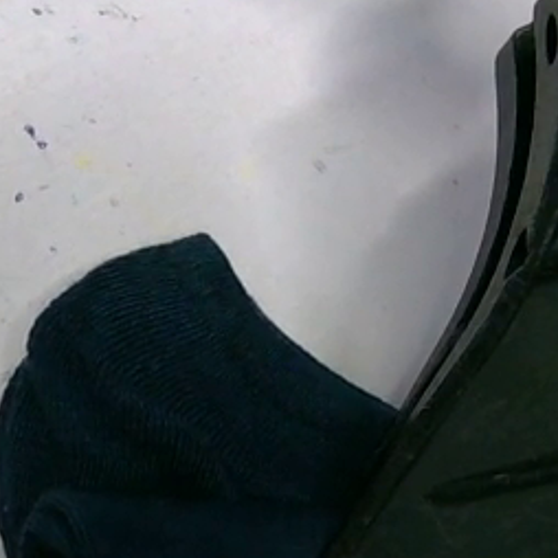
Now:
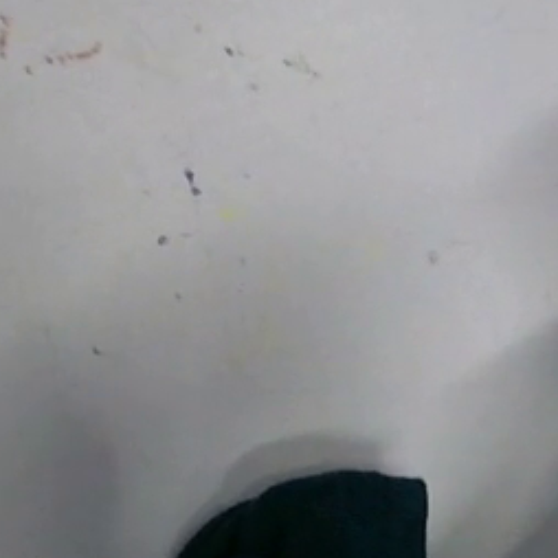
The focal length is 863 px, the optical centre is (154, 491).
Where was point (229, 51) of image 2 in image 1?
[37, 11]
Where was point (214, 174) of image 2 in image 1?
[56, 125]
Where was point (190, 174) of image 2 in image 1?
[30, 129]
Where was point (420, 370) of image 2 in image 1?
[346, 277]
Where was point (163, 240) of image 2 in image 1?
[20, 196]
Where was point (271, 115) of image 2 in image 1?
[99, 61]
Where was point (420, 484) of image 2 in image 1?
moved
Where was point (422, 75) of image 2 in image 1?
[245, 2]
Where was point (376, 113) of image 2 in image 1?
[210, 42]
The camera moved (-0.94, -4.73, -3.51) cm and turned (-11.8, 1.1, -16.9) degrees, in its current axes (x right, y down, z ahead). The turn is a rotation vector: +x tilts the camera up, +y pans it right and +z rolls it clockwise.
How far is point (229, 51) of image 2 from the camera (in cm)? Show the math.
Same point in image 1: (37, 11)
Lens distortion: small
With the camera's turn undone = (37, 11) rotated by (11.8, -1.1, 16.9) degrees = (197, -274)
Parallax in y = -274 - 51 = -325 px
Pixels from centre = -274 - 491 = -765 px
Depth = (focal length × move down - pixels from centre × move ahead) / parallax = (863 × (-4.73) - (-765) × (-3.51)) / (-325) = (-4081.99 - 2685.15) / (-325) = -6767.14 / (-325) = 20.8 cm
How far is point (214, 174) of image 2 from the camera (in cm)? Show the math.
Same point in image 1: (56, 125)
Lens distortion: small
With the camera's turn undone = (56, 125) rotated by (11.8, -1.1, 16.9) degrees = (179, -124)
Parallax in y = -124 - 174 = -298 px
Pixels from centre = -124 - 491 = -615 px
Depth = (focal length × move down - pixels from centre × move ahead) / parallax = (863 × (-4.73) - (-615) × (-3.51)) / (-298) = (-4081.99 - 2158.65) / (-298) = -6240.64 / (-298) = 20.9 cm
